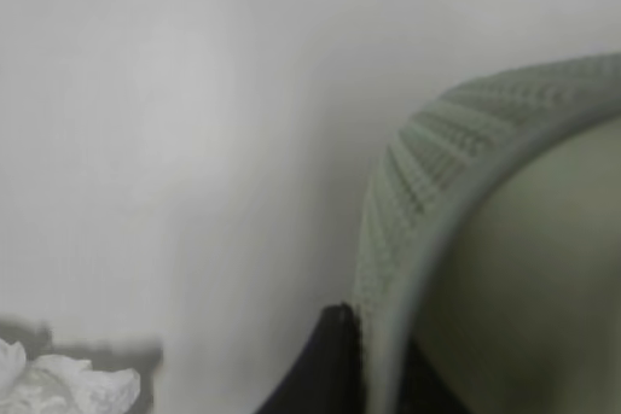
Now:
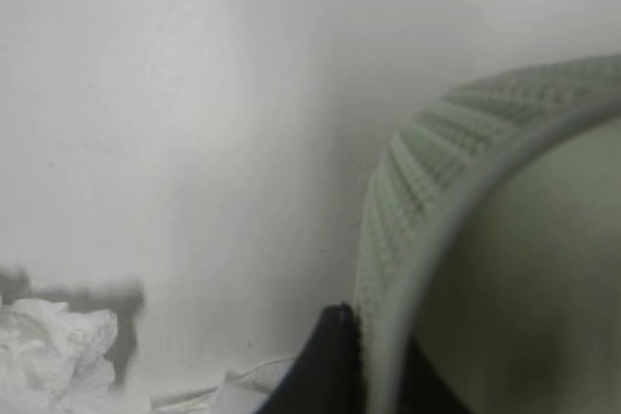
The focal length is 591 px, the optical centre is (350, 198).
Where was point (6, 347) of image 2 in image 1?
[27, 403]
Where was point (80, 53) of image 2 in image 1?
[115, 119]
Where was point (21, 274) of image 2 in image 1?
[43, 329]
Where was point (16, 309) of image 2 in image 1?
[38, 365]
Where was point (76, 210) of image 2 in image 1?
[103, 268]
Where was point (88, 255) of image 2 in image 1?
[112, 312]
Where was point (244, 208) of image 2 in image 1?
[265, 268]
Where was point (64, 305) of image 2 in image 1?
[88, 363]
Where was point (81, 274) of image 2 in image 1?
[103, 331]
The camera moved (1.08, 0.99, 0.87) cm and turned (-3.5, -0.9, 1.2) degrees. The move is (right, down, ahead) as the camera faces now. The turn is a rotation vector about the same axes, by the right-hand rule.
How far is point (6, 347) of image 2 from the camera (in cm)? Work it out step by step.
Same point in image 1: (27, 403)
Lens distortion: small
Without the rotation = (27, 403) rotated by (3.5, 0.9, -1.2) degrees = (49, 368)
Shift in x = 49 - 6 = 43 px
Pixels from centre = 49 - 350 = -301 px
Depth = (focal length × move right - pixels from centre × move ahead) / shift = (591 × 1.08 - (-301) × 0.87) / 43 = (638.28 - (-261.87)) / 43 = 900.15 / 43 = 20.9 cm
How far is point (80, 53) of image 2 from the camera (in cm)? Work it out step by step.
Same point in image 1: (115, 119)
Lens distortion: small
Without the rotation = (115, 119) rotated by (3.5, 0.9, -1.2) degrees = (121, 87)
Shift in x = 121 - 80 = 41 px
Pixels from centre = 121 - 350 = -229 px
Depth = (focal length × move right - pixels from centre × move ahead) / shift = (591 × 1.08 - (-229) × 0.87) / 41 = (638.28 - (-199.23)) / 41 = 837.51 / 41 = 20.4 cm
